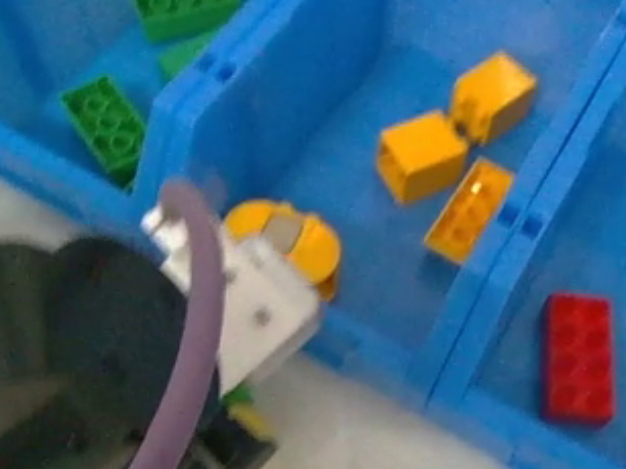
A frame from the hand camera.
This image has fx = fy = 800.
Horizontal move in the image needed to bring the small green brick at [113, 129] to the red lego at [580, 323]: right.
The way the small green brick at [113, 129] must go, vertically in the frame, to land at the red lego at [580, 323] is down.
